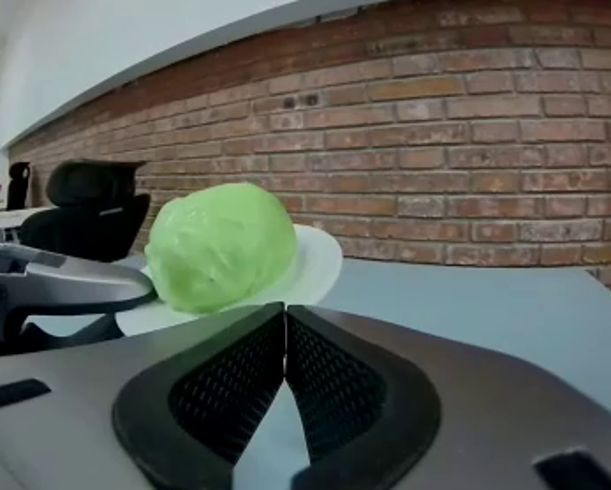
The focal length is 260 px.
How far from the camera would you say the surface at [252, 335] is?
0.094 m.
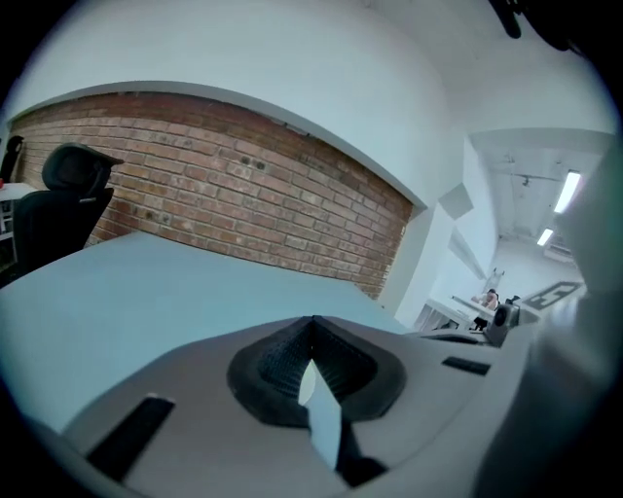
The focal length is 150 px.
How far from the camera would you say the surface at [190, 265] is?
0.420 m.
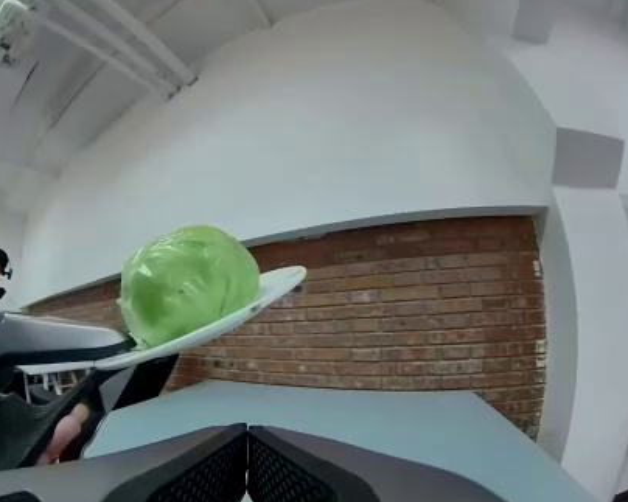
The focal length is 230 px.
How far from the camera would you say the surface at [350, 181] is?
0.954 m.
